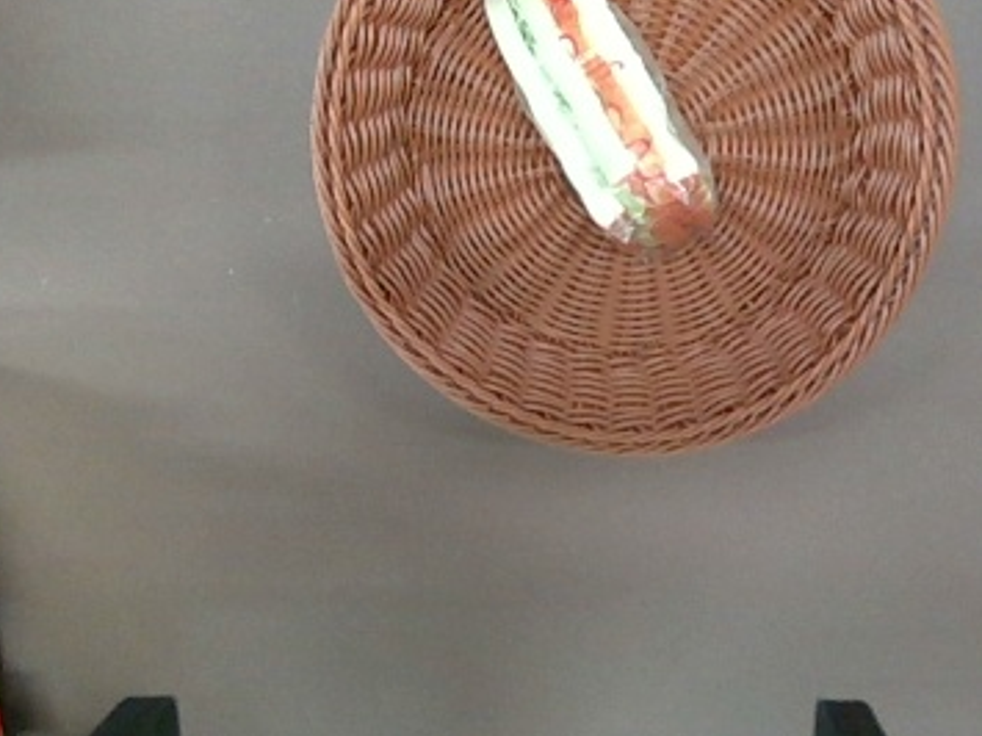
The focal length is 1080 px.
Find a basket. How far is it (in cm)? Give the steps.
Pixel: (413, 247)
Edges: (313, 127), (955, 127)
Apparent size = 955 - 313 = 642 px
True size ≈ 28.8 cm
Depth = focal length × true size / apparent size = 1080 × 28.8 / 642 = 48.4 cm
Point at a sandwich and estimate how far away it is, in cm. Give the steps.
Pixel: (598, 95)
Edges: (541, 129), (651, 66)
Apparent size = √((651 - 541)² + (129 - 66)²) = 127 px
True size ≈ 5.2 cm
Depth = focal length × true size / apparent size = 1080 × 5.2 / 127 = 44.2 cm
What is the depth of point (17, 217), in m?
0.567
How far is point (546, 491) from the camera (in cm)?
60.2
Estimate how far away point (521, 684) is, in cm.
64.3
